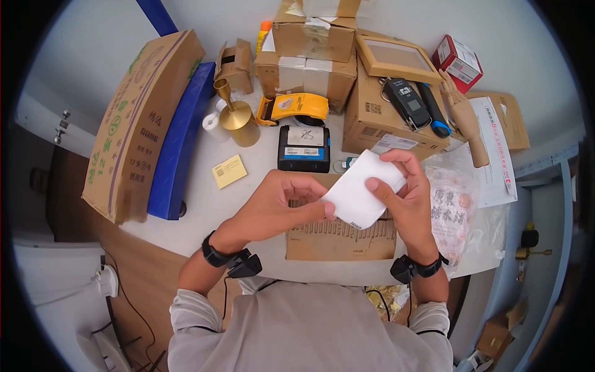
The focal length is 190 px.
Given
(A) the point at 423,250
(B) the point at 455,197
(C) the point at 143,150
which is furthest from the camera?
(B) the point at 455,197

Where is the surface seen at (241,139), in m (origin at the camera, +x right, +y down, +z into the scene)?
(-0.136, -0.107, 0.423)

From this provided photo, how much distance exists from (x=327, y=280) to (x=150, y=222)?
0.486 metres

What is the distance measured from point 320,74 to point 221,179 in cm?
31.2

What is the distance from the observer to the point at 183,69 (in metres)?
0.320

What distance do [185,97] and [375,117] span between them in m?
0.417

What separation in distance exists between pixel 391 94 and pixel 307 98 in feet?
0.578

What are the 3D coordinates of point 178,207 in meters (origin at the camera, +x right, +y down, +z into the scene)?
(-0.266, 0.050, 0.355)

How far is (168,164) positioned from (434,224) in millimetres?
634

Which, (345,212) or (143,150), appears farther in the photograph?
(143,150)

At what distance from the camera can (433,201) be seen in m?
0.392

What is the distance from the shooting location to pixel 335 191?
229 millimetres

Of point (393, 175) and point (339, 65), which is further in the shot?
point (339, 65)

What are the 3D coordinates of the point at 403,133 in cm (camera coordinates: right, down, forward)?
(18.5, -9.1, 29.6)

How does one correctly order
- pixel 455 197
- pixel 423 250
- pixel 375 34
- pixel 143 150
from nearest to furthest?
1. pixel 423 250
2. pixel 143 150
3. pixel 375 34
4. pixel 455 197

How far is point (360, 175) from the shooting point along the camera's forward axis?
9.07 inches

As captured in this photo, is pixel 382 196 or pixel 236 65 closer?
pixel 382 196

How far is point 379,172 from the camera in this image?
0.235 m

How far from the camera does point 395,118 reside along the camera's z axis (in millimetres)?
288

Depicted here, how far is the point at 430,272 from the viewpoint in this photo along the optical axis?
0.790 ft

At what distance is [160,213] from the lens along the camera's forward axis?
0.319m

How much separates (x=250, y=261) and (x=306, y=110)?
304 mm

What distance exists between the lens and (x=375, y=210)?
231mm
